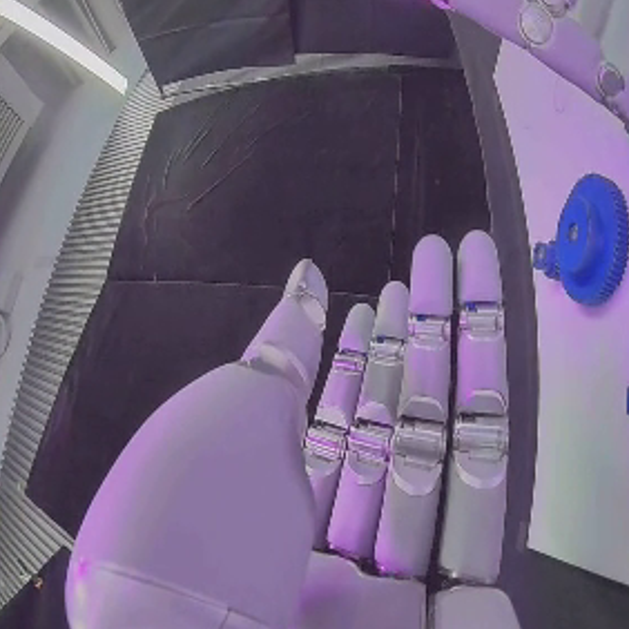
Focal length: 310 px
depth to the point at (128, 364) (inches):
32.0
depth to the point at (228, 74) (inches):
46.8
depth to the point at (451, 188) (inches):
31.0
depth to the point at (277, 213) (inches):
34.4
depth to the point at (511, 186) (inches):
11.0
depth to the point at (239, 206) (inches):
36.1
